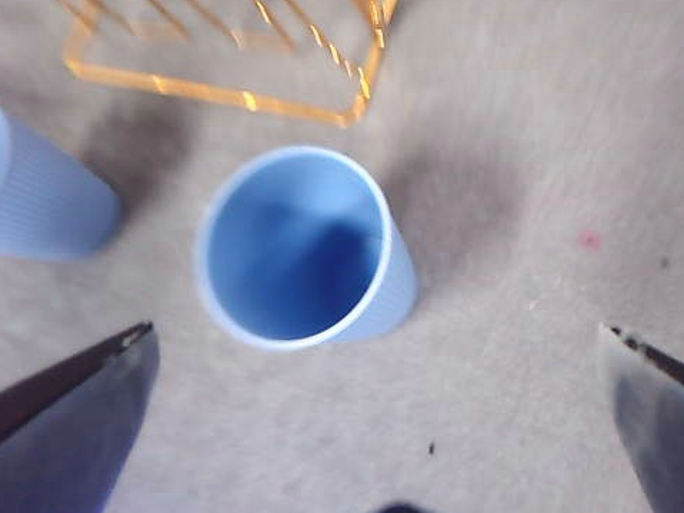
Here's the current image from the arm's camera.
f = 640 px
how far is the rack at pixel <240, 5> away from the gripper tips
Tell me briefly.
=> The separation between the fingertips and the rack at pixel <240, 5> measures 14.4 inches.
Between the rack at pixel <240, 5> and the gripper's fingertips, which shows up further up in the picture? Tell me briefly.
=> The rack at pixel <240, 5> is further up in the picture.
